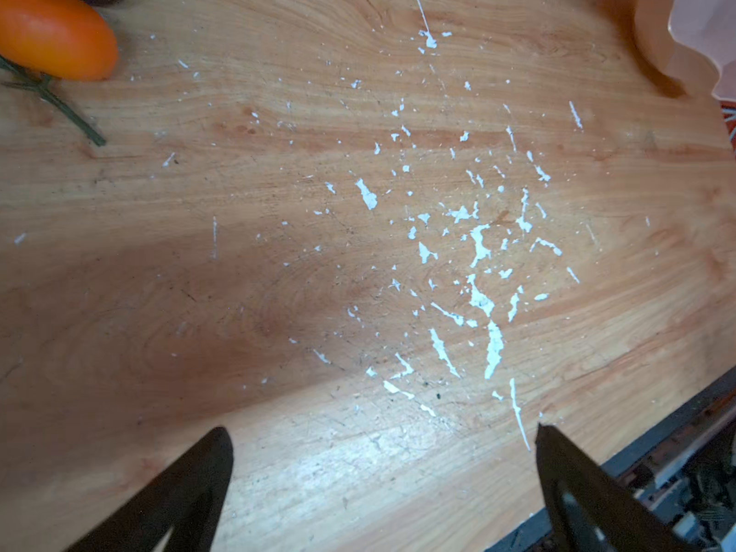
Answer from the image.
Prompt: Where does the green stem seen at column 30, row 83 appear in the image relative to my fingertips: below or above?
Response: above

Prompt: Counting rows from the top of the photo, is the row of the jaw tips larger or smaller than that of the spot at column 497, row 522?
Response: smaller

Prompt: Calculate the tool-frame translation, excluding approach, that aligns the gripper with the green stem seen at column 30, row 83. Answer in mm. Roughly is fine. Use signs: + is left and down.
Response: (158, -94)

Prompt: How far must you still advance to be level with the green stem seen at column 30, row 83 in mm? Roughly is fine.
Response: 100

